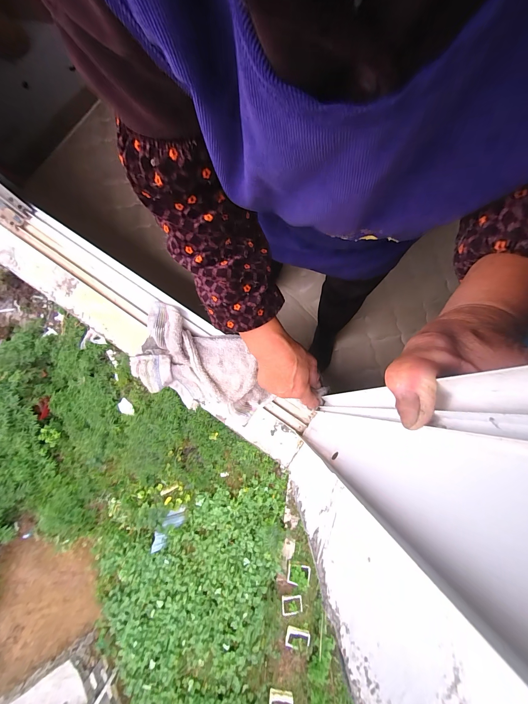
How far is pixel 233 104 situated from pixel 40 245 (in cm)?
59.9

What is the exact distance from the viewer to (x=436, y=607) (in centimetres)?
10.5

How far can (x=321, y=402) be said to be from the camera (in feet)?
1.585

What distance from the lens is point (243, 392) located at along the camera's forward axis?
47.6cm

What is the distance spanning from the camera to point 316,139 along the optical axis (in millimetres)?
159

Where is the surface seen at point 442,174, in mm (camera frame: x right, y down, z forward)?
(117, -117, 190)

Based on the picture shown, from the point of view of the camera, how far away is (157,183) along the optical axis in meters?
0.251

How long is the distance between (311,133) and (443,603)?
0.217 metres

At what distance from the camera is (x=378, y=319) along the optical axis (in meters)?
1.077

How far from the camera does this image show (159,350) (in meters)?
0.541

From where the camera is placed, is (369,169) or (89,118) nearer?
(369,169)

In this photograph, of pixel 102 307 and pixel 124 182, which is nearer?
pixel 102 307

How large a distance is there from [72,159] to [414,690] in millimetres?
1663

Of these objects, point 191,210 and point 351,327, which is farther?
point 351,327

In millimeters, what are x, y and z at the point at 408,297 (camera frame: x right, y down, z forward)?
(538, -202, 1078)

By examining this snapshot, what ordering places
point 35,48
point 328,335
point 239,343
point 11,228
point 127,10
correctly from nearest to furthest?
point 127,10 < point 239,343 < point 11,228 < point 328,335 < point 35,48

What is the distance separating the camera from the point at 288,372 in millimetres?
400

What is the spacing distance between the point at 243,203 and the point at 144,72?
114mm

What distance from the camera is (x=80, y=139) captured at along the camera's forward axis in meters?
1.202

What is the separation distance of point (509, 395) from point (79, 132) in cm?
167.1

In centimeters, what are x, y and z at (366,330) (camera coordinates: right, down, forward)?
(38.0, -8.0, 107.7)

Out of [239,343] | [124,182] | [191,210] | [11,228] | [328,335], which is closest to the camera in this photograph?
[191,210]

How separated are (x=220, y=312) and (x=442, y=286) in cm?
102.0
